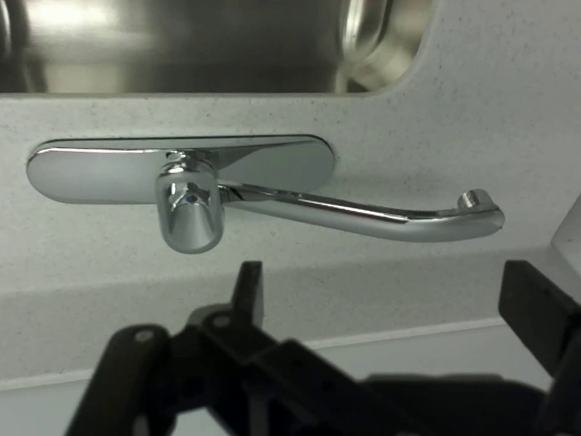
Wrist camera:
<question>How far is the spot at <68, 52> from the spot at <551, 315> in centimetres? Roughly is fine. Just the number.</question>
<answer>46</answer>
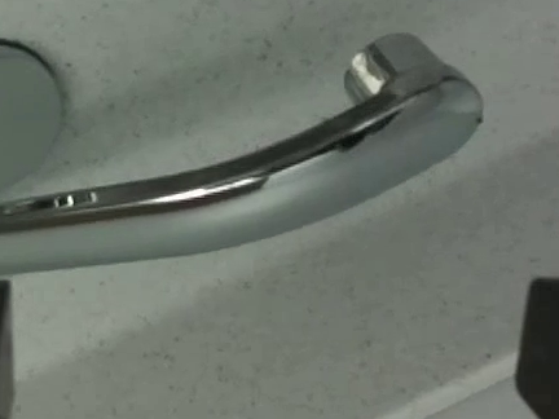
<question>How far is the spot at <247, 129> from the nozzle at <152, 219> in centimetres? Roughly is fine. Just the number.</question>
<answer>16</answer>
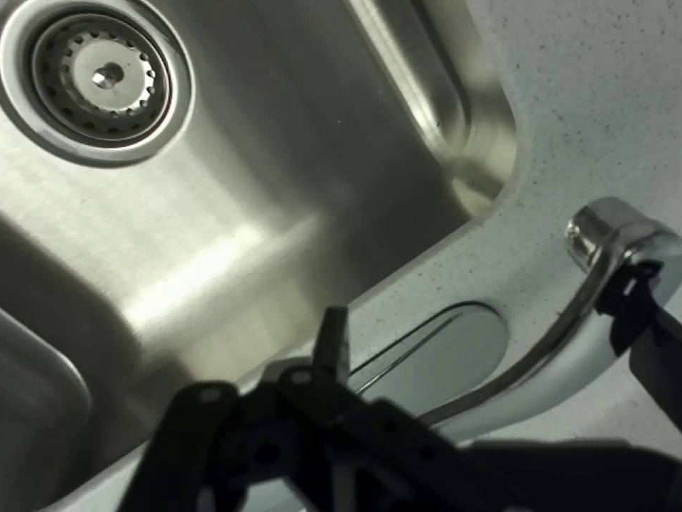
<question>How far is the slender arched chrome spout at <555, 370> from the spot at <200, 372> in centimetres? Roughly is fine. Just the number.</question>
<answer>31</answer>
